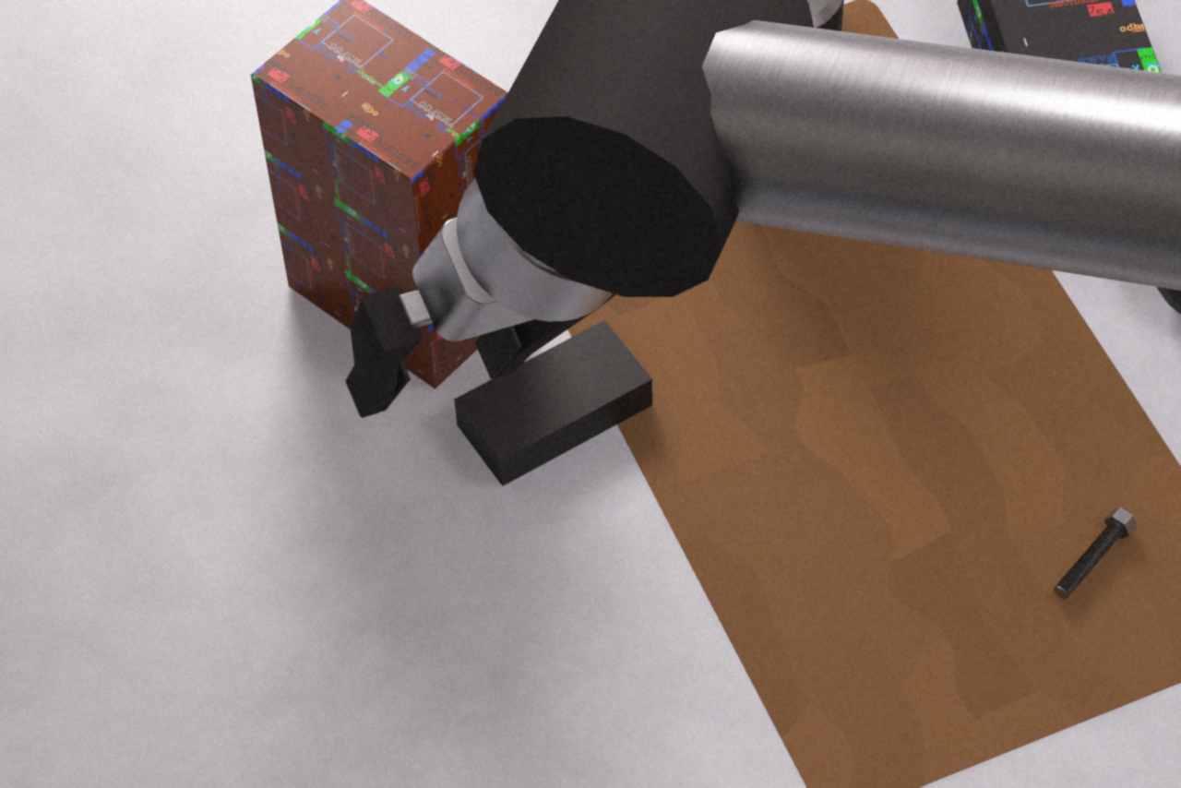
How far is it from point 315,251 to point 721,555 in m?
0.248

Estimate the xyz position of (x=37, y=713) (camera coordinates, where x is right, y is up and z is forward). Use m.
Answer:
(-0.252, -0.146, 1.263)

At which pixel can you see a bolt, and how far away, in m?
(1084,565), 1.285 m

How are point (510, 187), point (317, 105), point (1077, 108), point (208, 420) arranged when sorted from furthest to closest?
point (208, 420)
point (317, 105)
point (510, 187)
point (1077, 108)

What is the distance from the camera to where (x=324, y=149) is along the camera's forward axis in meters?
1.268

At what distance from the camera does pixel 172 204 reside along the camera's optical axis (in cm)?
143.2

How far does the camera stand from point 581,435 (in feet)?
4.382

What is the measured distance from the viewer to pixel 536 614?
128.7 cm

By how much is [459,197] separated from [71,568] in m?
0.255

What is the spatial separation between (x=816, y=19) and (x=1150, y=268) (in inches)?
19.09

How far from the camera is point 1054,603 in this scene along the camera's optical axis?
128.4 cm

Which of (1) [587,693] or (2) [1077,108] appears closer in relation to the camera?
(2) [1077,108]

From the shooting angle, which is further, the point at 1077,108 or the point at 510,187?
the point at 510,187

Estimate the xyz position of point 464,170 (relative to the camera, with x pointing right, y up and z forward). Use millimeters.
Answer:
(-57, 102, 1263)

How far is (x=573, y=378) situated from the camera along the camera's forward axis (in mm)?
1336

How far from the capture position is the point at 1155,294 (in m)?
1.386

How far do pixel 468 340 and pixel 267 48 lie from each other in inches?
9.34

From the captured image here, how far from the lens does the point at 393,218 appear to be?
126.6 cm
